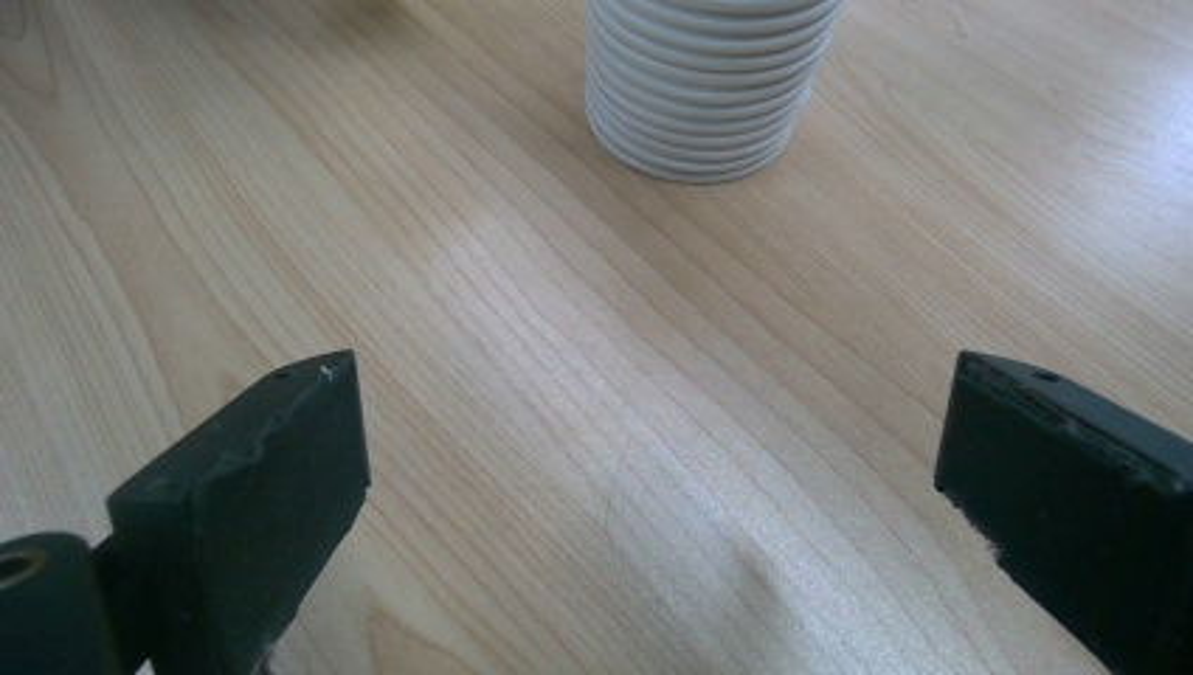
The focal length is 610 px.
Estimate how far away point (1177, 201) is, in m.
0.198
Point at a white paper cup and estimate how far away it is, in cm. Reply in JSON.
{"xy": [699, 63], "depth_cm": 15.7}
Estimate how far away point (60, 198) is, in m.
0.186
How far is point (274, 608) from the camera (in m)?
0.068
